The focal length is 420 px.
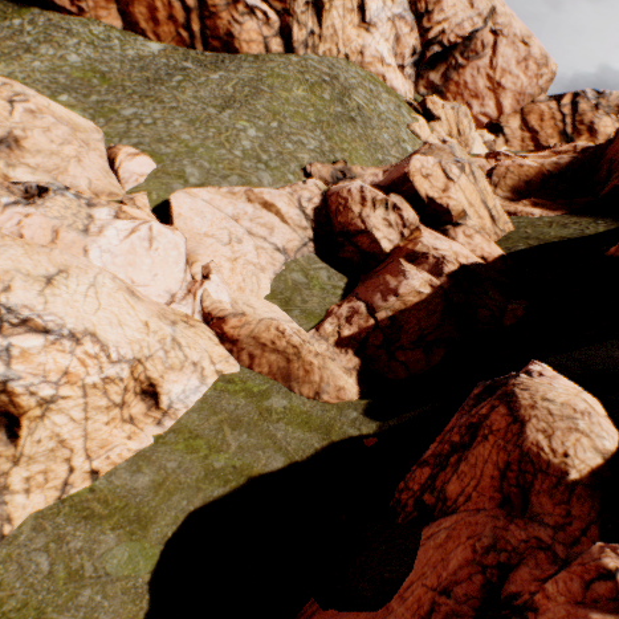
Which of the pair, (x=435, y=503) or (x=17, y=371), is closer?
(x=435, y=503)

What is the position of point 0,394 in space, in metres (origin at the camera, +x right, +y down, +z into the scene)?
(-8.02, 2.23, 11.90)

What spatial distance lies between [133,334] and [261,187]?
55.3 feet

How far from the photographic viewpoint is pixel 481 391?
1109 cm

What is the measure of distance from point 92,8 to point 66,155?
83.6 ft

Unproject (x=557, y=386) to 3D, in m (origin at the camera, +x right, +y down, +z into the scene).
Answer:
(5.76, 1.78, 9.33)

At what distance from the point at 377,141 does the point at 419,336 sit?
89.8 feet

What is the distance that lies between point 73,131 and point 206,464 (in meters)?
22.3

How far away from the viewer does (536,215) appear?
112 ft

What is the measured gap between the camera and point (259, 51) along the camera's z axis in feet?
143

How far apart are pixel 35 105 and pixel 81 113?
563cm

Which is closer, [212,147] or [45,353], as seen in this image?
[45,353]

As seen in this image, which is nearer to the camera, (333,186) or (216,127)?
(333,186)

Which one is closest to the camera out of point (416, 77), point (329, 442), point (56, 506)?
point (56, 506)

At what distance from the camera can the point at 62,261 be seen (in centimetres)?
1446

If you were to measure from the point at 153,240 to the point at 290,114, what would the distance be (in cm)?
2307

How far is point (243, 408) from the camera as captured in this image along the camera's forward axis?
1691cm

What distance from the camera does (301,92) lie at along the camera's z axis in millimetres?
40005

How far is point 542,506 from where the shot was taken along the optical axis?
718 cm

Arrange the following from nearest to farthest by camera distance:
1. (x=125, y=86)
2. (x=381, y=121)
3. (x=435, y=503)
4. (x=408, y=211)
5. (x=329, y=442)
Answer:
(x=435, y=503)
(x=329, y=442)
(x=408, y=211)
(x=125, y=86)
(x=381, y=121)

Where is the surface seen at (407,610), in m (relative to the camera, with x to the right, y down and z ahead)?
(1.77, 5.36, 7.41)

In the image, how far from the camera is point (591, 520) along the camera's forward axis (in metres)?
6.52

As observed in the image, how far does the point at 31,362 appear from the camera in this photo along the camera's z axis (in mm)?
12296
